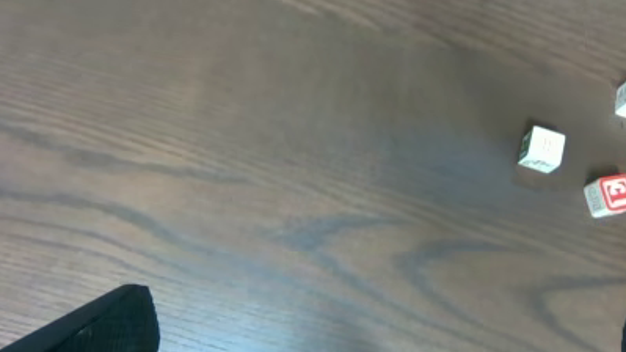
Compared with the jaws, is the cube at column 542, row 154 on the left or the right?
right

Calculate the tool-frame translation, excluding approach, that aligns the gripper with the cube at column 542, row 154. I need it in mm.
right: 137, down: 144

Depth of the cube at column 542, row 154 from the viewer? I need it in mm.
451

